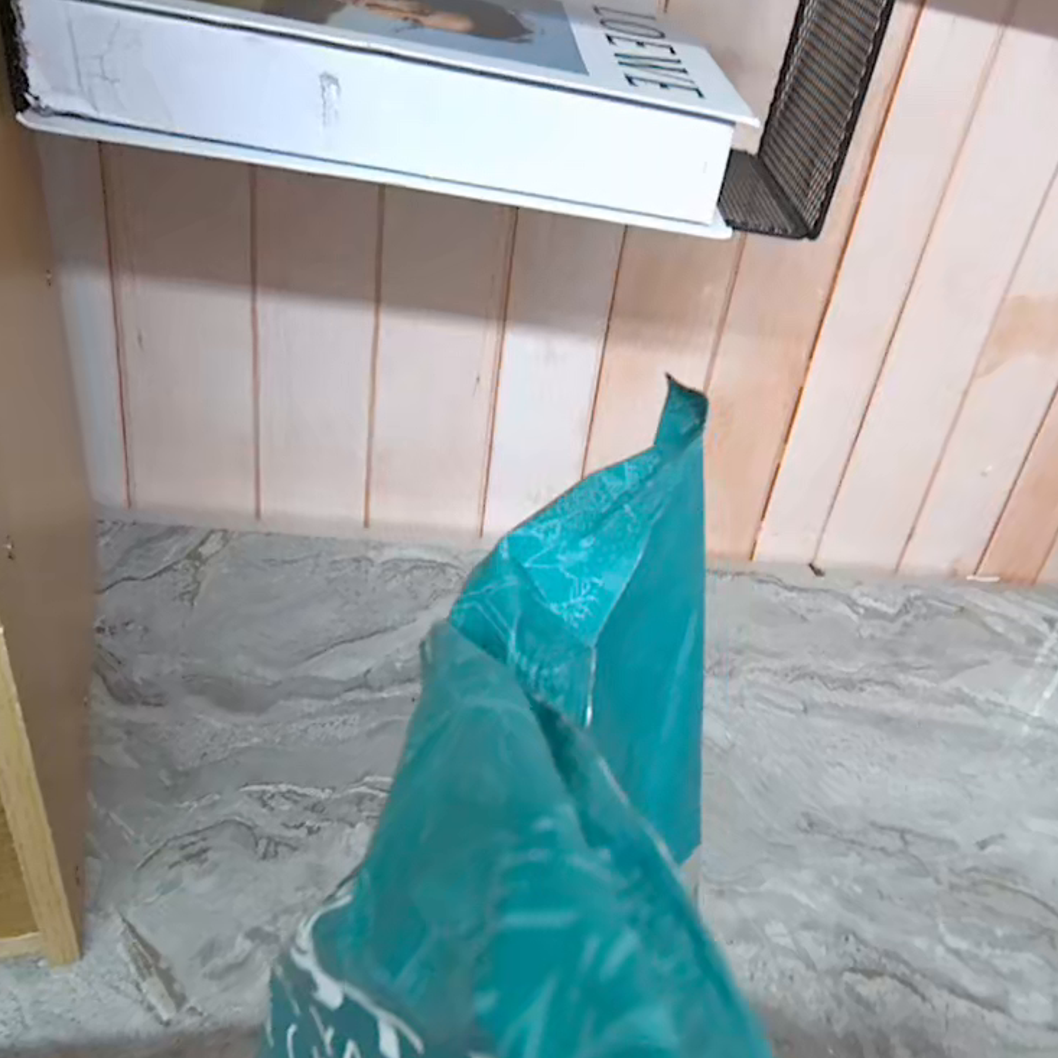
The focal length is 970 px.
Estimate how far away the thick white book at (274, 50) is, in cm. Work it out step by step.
True span ≈ 24.4 cm
Edges: (11, 8), (745, 125)
Span in pixels = √((745 - 11)² + (125 - 8)²) = 743 px
Depth = focal length · true span / span in pixels = 970 · 24.4 / 743 = 31.9 cm
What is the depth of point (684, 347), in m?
0.590
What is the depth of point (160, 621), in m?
0.518
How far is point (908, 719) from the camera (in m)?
0.580
